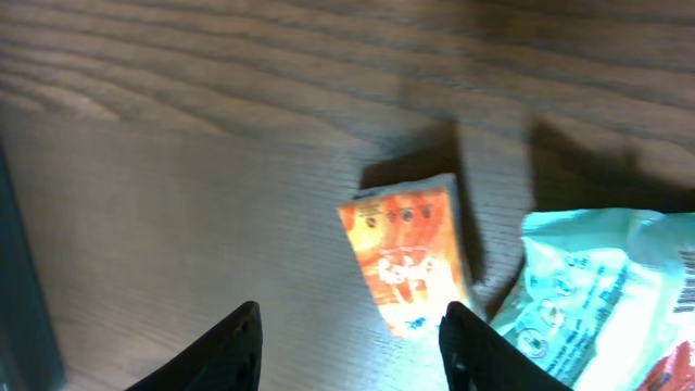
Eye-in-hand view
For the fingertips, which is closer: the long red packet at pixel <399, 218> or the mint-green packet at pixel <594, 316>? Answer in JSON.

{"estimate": "long red packet"}

